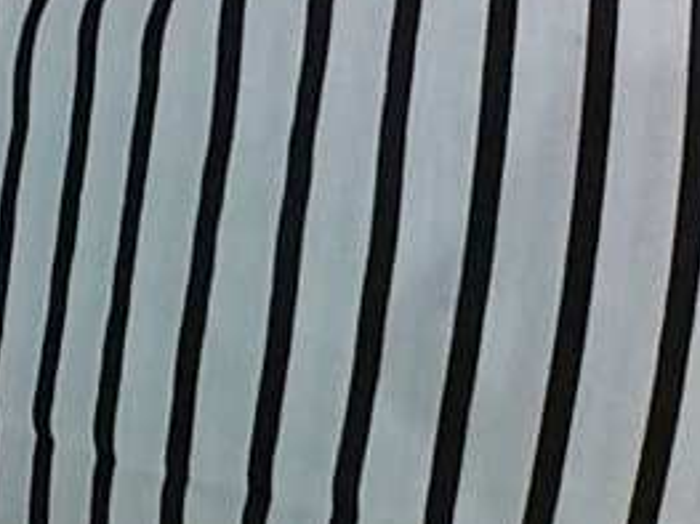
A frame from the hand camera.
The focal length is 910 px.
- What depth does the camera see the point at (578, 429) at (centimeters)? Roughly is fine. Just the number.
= 15
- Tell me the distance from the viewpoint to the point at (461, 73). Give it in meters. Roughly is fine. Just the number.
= 0.16
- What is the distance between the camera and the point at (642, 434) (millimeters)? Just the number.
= 150
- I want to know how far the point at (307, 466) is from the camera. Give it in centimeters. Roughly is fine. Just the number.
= 17
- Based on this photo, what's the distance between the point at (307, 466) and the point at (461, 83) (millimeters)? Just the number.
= 78
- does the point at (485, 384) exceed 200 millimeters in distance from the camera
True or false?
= false
